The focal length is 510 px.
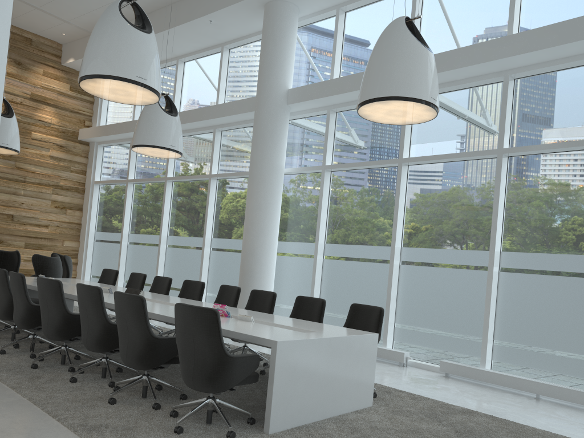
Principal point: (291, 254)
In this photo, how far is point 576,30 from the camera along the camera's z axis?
6.00m

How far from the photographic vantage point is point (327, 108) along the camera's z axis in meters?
9.18

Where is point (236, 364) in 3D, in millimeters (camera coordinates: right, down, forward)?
(-419, 830, 3814)

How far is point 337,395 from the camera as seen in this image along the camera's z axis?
4599 millimetres

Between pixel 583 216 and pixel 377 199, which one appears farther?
pixel 377 199

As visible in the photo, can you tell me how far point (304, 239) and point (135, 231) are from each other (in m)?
5.57

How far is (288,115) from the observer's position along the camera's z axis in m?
9.40

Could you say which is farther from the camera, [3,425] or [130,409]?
[130,409]

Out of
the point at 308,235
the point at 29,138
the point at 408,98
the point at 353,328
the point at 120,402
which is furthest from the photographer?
the point at 29,138

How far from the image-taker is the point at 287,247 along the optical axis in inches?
385

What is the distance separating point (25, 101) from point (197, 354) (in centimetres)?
1194

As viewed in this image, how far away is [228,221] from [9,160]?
20.5 ft

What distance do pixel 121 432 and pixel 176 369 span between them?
2.21 meters

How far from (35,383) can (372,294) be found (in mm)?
5248

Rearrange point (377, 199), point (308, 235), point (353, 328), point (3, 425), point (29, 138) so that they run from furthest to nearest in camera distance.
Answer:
point (29, 138) > point (308, 235) > point (377, 199) > point (353, 328) > point (3, 425)

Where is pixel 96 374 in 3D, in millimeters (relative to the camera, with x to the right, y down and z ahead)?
(-2064, 1268, 5327)

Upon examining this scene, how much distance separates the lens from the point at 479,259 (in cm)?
717

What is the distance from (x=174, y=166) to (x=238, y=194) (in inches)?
96.2

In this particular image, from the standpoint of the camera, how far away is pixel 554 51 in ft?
20.6

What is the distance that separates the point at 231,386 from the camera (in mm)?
3858

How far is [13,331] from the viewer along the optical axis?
6609 millimetres

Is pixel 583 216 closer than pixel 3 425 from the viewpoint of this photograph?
No

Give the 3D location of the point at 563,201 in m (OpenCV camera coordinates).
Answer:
(3.47, -0.68, 6.45)
